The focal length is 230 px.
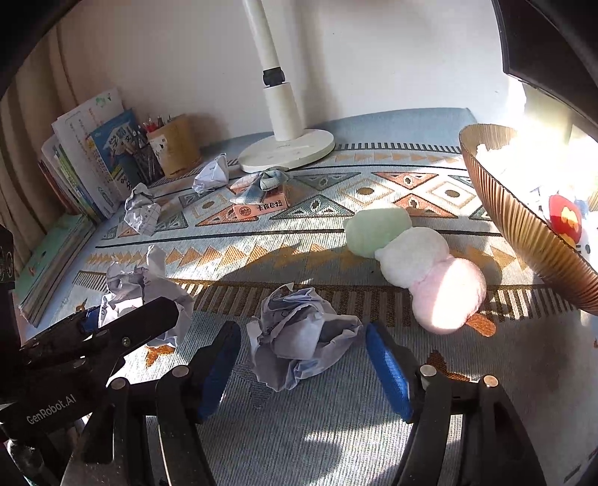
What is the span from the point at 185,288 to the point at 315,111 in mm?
377

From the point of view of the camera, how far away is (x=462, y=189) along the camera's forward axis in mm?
206

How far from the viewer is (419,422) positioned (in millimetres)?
49

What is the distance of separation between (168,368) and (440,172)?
34.6 cm

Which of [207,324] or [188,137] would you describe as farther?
[188,137]

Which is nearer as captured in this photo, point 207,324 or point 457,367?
point 457,367

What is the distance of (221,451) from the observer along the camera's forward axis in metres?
0.096

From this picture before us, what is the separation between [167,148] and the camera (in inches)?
14.05

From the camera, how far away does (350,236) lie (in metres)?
0.165

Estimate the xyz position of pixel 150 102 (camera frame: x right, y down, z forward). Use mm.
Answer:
(-366, -393, 361)

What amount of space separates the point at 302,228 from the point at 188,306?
11.9cm

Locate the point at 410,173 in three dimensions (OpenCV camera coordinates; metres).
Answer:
(0.132, -0.111, 0.241)

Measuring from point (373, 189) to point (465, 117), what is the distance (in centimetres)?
28.7

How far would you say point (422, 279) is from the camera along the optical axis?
0.406 feet

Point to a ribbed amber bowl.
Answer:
(523,221)

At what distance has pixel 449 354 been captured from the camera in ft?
0.357

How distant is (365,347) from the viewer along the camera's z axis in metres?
0.126

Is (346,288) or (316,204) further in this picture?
(316,204)
